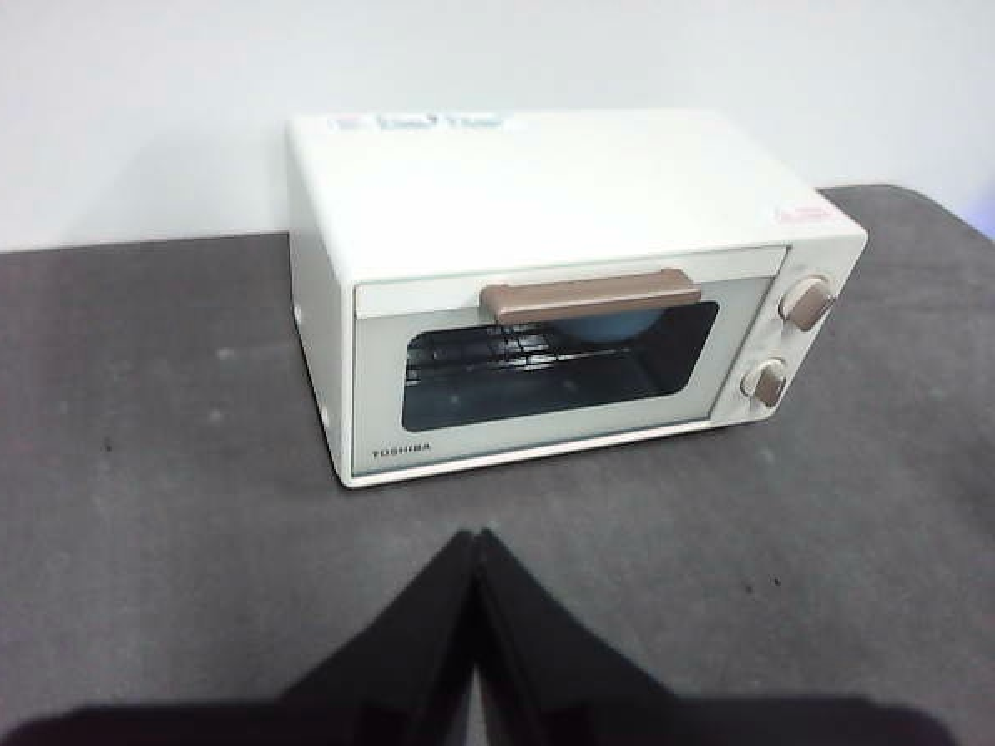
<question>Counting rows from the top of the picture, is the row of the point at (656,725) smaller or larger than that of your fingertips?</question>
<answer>Larger.</answer>
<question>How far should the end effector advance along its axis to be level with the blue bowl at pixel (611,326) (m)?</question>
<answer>About 0.397 metres.</answer>
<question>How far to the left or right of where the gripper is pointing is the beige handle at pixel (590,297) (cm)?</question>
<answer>Right: 6.8 centimetres.</answer>
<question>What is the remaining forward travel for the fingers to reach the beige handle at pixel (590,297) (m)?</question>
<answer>About 0.320 metres.</answer>
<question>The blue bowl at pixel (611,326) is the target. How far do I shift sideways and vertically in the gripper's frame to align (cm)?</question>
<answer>Right: 9.6 centimetres, then down: 6.3 centimetres.</answer>
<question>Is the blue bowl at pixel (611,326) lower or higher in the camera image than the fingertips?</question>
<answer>Higher.</answer>
